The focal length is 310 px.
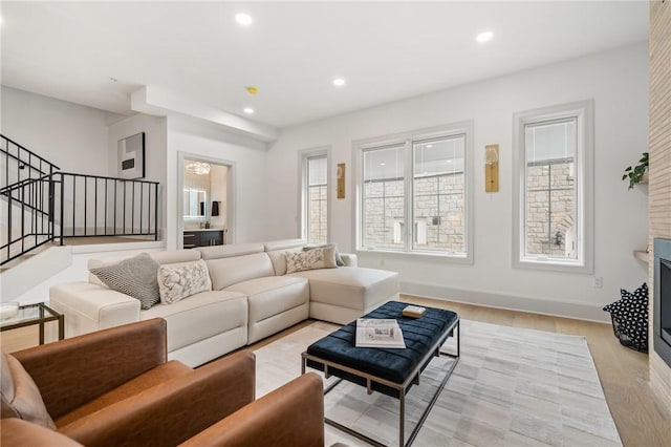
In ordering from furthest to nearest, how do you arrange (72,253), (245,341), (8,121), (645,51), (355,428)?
(8,121) > (72,253) > (645,51) > (245,341) > (355,428)

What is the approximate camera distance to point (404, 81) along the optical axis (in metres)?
4.17

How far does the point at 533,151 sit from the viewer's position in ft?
12.9

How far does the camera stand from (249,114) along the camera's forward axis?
554 cm

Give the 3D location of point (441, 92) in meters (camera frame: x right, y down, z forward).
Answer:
(1.54, -1.89, 4.45)

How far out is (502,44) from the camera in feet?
10.8

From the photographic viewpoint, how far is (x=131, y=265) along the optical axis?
2.49 metres

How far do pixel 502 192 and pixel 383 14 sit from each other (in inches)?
102

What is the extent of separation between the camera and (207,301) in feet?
8.21

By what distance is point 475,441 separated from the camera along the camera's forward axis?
63.4 inches

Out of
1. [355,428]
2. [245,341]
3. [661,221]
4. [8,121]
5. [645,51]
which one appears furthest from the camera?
[8,121]

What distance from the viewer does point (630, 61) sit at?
10.8 feet

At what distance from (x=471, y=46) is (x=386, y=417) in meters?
3.60

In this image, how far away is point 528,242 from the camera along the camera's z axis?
12.9 ft

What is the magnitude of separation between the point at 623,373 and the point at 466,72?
3468 mm

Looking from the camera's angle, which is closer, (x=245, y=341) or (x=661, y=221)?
(x=661, y=221)

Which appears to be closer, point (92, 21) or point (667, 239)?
point (667, 239)

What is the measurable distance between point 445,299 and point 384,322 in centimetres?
259

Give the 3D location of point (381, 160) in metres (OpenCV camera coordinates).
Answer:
(0.77, -1.07, 5.20)

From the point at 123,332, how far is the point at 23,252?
3.51 meters

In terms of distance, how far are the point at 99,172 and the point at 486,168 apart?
6987 mm

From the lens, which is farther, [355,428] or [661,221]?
[661,221]

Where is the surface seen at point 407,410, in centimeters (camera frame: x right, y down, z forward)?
(43, 112, 185)
